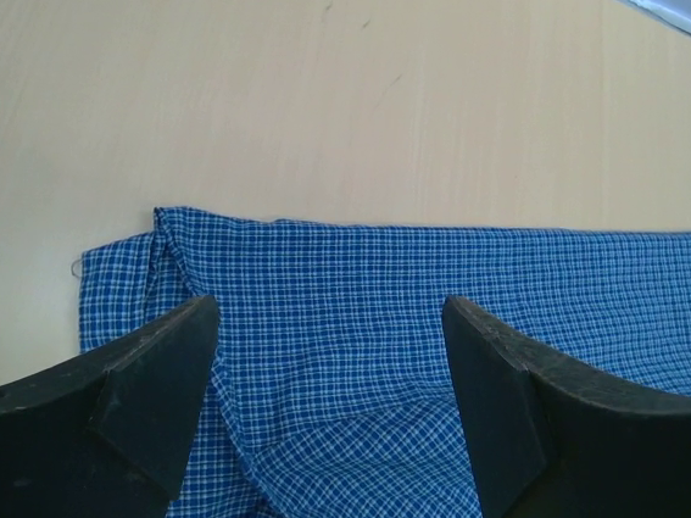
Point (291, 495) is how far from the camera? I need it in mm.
266 mm from the camera.
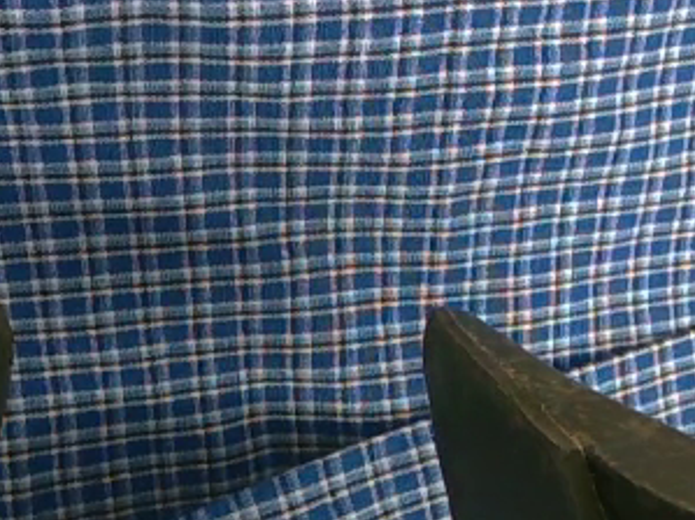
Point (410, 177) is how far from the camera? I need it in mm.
166 mm from the camera.
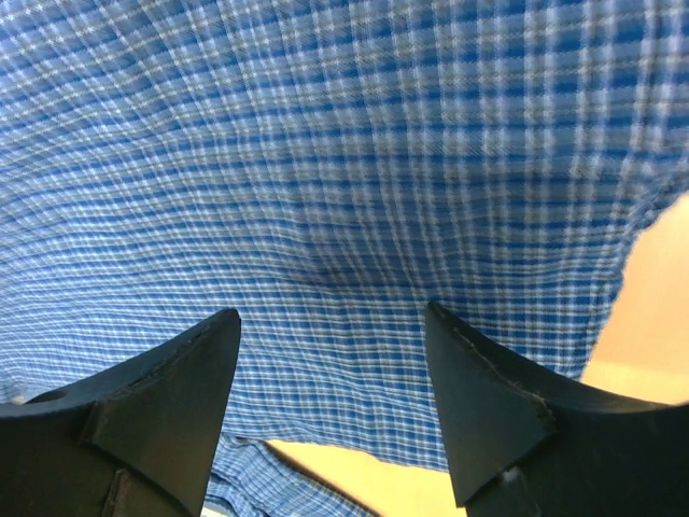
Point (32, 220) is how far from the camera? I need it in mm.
206 mm from the camera.
